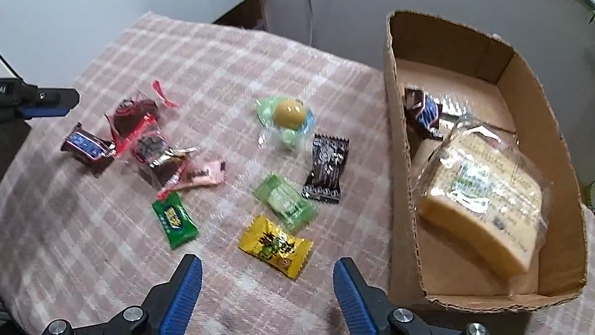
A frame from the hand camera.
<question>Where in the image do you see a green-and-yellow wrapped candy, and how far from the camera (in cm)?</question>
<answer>(286, 119), 21.6 centimeters</answer>
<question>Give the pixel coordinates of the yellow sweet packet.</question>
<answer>(275, 247)</answer>
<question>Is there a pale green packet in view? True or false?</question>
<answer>true</answer>
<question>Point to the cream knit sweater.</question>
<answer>no cream knit sweater visible</answer>
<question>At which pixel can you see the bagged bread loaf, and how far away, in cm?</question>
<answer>(479, 196), 14.0 centimeters</answer>
